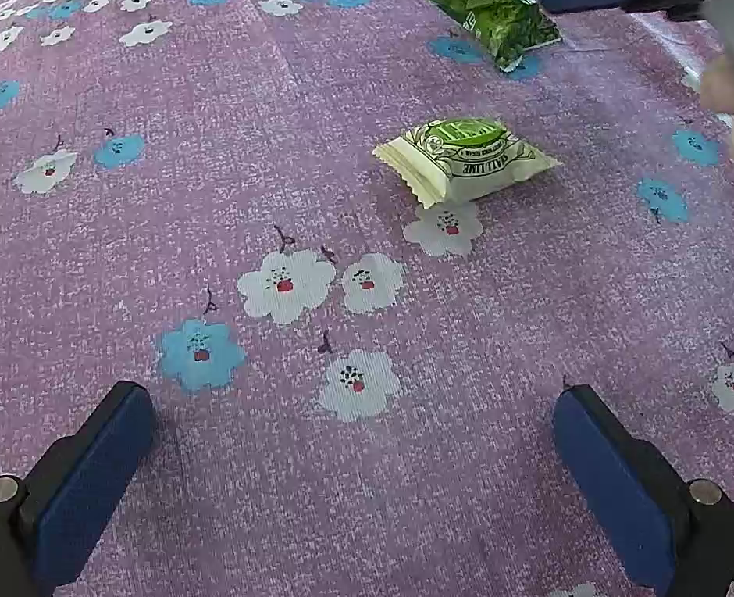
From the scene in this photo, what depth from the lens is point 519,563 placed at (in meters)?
0.098

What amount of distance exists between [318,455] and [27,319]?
3.88 inches

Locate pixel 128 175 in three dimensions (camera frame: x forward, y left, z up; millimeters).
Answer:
(150, 84, 42)

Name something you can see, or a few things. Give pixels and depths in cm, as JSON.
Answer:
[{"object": "purple flowered cloth", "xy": [283, 84], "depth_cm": 17.3}]

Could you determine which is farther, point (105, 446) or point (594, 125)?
point (594, 125)

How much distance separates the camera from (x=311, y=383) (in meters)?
0.119

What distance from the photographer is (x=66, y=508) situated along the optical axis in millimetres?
66

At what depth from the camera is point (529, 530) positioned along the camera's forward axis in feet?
0.333

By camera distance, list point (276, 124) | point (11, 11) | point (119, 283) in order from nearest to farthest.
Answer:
point (119, 283), point (276, 124), point (11, 11)

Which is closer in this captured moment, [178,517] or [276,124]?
[178,517]

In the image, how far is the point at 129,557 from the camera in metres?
0.094

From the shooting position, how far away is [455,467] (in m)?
0.110

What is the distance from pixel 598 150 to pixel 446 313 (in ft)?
0.316

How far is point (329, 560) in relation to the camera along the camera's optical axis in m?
0.098

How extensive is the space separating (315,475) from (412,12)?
0.207 m

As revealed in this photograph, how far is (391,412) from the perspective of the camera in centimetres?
11.6

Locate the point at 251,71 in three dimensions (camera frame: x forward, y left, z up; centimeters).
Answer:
(17.8, 4.8, 9.3)

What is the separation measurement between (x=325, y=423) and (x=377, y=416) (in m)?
0.013
